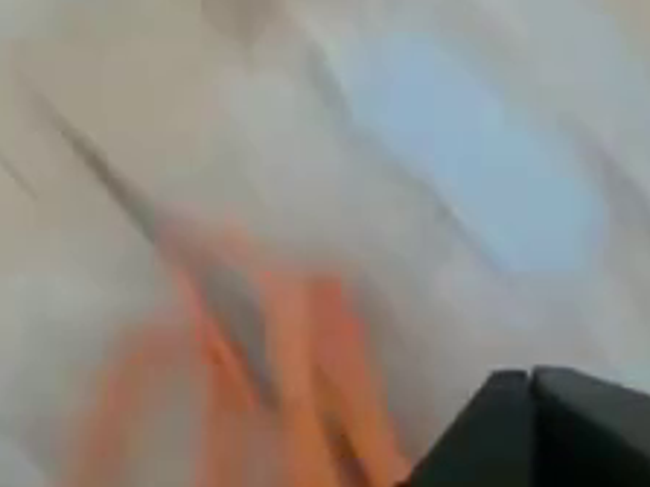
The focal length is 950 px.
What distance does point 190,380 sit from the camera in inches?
5.95

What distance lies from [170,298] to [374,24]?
0.056m

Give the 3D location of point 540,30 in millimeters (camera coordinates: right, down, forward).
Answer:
(37, -36, 157)

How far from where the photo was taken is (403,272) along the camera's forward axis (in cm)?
15.3

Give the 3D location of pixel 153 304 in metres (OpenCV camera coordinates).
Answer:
(-0.026, 0.010, 0.153)

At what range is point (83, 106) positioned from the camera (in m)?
0.157

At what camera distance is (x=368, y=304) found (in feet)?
0.499

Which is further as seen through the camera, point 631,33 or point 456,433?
point 631,33

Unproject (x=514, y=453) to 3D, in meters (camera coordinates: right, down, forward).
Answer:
(0.017, 0.018, 0.081)

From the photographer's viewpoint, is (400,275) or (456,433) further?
(400,275)

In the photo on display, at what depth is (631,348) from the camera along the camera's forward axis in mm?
150

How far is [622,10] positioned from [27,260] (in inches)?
4.17

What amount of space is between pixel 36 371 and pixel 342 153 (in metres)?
0.058

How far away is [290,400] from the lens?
150 mm

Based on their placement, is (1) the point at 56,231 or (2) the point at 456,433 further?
(1) the point at 56,231

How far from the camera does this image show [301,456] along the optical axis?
14.9 centimetres

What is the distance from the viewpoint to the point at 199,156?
156 millimetres

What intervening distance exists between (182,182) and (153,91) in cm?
1.6

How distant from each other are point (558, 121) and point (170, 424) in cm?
7.9

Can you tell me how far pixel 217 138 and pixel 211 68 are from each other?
0.012 m

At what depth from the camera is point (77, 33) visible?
0.158 meters
